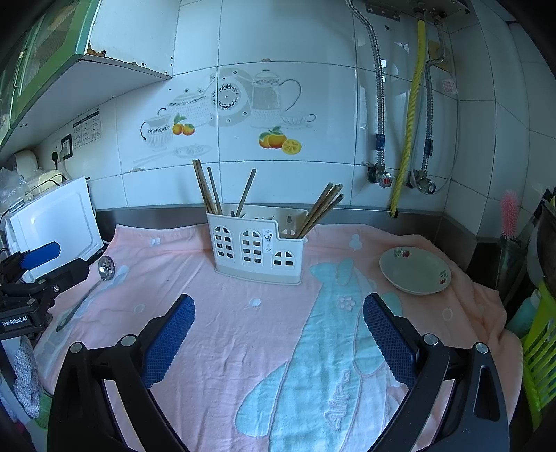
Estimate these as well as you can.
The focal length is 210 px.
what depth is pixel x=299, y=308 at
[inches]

Pixel x=299, y=308 sits about 14.7 inches away.

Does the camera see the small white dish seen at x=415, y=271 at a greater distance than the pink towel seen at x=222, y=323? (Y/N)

Y

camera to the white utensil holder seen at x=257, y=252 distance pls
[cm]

Depth: 41.1 centimeters.

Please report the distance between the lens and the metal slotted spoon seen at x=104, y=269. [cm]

Roughly 41.0 centimeters from the viewpoint.

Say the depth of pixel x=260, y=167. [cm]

I'd estimate 49.5 centimeters.

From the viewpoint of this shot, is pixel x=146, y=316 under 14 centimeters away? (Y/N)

N

